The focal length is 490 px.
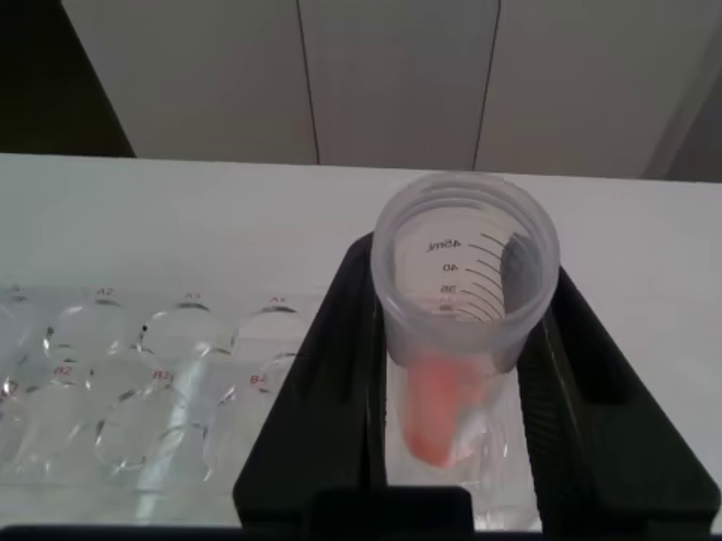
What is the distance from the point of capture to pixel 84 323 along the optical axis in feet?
0.657

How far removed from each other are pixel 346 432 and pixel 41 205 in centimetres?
35.9

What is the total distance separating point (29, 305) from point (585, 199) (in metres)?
0.320

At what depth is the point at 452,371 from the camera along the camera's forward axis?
0.098 m

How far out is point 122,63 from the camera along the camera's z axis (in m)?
0.963

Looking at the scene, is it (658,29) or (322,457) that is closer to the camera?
(322,457)

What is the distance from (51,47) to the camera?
2172 mm

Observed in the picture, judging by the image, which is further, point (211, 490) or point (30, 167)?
point (30, 167)

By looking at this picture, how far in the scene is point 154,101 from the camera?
1033 millimetres

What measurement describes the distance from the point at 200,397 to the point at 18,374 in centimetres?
7.0

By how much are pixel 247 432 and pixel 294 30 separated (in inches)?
39.46

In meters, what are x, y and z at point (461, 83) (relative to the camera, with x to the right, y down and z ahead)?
(0.212, -0.394, 1.006)

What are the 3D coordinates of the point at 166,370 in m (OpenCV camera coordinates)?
(-0.072, 0.037, 0.186)

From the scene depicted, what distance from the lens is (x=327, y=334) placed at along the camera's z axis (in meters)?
0.091

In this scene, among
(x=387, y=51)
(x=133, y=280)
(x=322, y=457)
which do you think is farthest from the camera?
(x=387, y=51)

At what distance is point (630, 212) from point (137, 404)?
308mm

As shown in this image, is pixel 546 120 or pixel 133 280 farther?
pixel 546 120

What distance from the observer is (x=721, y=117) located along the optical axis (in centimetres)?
92.3

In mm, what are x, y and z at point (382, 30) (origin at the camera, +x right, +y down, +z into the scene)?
(46, -485, 977)

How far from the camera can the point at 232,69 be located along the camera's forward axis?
103.0cm

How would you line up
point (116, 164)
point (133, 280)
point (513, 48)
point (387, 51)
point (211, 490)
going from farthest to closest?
point (387, 51) > point (513, 48) > point (116, 164) > point (133, 280) > point (211, 490)

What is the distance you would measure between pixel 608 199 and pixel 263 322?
0.255 meters

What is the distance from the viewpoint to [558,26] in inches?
32.82
